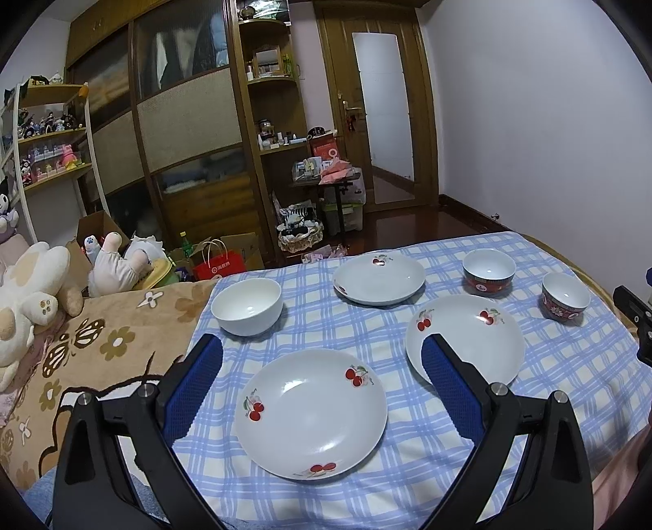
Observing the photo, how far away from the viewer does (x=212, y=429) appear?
0.838ft

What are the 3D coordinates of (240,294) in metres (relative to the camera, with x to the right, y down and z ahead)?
(-0.162, 0.059, 0.477)

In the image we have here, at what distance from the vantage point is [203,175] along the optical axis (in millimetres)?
1373

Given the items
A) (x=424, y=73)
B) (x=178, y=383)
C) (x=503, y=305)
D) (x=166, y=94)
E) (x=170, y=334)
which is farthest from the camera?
(x=424, y=73)

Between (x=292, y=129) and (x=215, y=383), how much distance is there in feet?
5.034

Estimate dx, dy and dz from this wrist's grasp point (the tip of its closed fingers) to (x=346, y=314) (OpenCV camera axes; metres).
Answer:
(0.041, 0.050, 0.290)

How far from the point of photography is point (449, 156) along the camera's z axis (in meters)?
1.856

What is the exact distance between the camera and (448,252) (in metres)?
0.541

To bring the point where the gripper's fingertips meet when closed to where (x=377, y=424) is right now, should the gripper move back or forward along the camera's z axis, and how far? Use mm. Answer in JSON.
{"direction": "forward", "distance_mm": 106}

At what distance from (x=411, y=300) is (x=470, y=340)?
13.8 cm

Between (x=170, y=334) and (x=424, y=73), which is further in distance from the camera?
(x=424, y=73)

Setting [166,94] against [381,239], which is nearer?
[166,94]

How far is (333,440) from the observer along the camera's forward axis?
0.784 ft

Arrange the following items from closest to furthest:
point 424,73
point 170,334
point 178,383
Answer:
point 178,383 < point 170,334 < point 424,73

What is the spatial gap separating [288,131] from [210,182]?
59.3 cm

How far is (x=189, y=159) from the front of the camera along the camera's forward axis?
1220 mm

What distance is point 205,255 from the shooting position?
43.72 inches

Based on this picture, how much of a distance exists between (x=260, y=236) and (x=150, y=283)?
32.23 inches

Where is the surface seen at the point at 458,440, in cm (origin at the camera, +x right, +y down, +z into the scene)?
(15.3, 19.8, 20.0)

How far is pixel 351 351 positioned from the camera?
34.7cm

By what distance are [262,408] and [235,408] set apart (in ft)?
0.123

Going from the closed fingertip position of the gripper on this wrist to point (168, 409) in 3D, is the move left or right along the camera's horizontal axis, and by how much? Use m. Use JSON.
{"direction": "left", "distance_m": 0.048}

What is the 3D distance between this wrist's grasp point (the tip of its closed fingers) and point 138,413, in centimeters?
9.8

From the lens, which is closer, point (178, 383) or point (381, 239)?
point (178, 383)

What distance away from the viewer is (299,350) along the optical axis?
0.375 meters

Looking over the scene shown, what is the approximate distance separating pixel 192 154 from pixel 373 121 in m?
1.454

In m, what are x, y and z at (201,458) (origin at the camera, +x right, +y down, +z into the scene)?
(-0.151, 0.240, 0.215)
